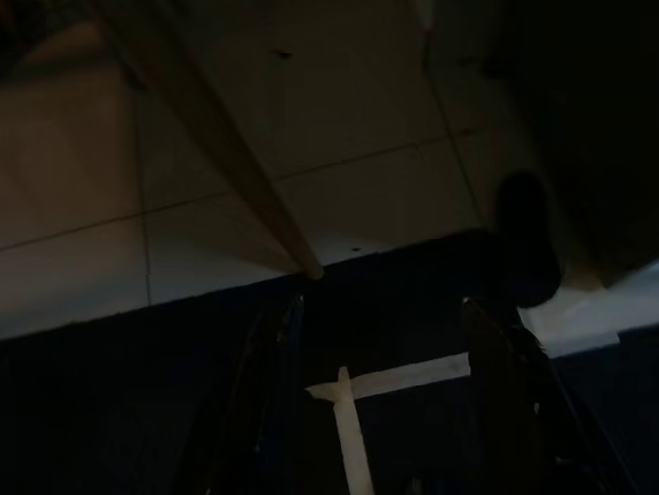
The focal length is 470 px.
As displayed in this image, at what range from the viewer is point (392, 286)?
0.810 m

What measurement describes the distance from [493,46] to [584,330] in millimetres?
557

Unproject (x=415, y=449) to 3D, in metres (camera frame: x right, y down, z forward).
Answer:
(0.131, 0.309, 0.712)

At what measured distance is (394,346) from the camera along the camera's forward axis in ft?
2.536

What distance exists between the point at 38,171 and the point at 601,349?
1122mm

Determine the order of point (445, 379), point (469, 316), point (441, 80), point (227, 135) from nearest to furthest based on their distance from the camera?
point (469, 316) < point (227, 135) < point (445, 379) < point (441, 80)

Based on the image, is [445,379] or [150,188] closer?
[445,379]

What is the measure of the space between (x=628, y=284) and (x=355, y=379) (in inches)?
18.71

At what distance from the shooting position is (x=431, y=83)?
95.7cm

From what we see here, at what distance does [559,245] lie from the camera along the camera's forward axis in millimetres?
795

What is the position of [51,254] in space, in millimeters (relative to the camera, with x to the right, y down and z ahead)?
(-544, 14, 935)

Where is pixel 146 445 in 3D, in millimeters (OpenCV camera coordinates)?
(-300, 326, 776)

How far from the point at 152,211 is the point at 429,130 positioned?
1.850 feet

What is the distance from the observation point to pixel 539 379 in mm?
77

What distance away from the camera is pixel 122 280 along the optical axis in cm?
89.2

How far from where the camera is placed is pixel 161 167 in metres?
0.971

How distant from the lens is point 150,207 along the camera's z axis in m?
0.943

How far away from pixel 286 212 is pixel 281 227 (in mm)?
23

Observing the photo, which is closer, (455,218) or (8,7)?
(455,218)

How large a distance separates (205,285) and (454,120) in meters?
0.569

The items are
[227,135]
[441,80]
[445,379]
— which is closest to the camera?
[227,135]

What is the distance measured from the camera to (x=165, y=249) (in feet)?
2.964

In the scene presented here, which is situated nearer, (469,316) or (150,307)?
(469,316)
